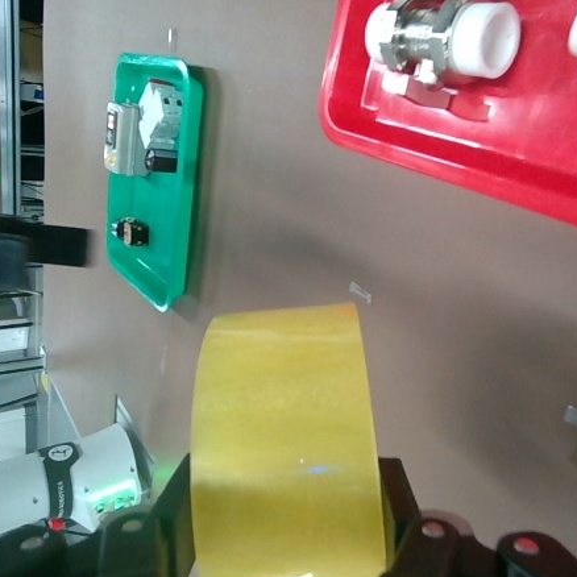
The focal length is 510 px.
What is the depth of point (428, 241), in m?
0.39
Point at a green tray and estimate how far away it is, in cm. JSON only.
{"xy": [157, 199], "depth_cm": 75.0}
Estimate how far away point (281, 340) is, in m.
0.15
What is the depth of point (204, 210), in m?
0.66
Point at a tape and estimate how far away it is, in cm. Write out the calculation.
Position in the image: (285, 482)
Endpoints: (191, 471), (376, 455)
Size in pixels = sqrt((376 - 191)^2 + (471 - 455)^2) = 186 px
Real size: about 4.7 cm
Distance from the camera = focal length * real size / size in pixels = 510 * 4.7 / 186 = 12.9 cm
